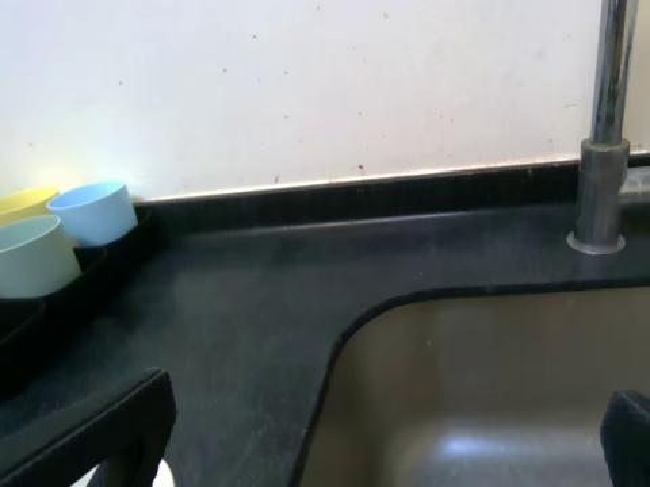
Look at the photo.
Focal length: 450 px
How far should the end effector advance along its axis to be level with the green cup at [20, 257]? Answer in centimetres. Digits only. 25.6
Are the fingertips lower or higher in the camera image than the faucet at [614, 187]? lower
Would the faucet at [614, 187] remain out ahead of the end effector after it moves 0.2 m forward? yes
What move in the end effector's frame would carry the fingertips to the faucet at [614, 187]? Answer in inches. right 7.3, down 2.1, forward 11.2
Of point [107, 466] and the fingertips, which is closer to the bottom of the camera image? point [107, 466]
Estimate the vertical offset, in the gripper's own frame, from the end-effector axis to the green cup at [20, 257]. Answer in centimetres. down 11.2
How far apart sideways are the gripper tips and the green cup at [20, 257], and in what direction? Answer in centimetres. left 32.3
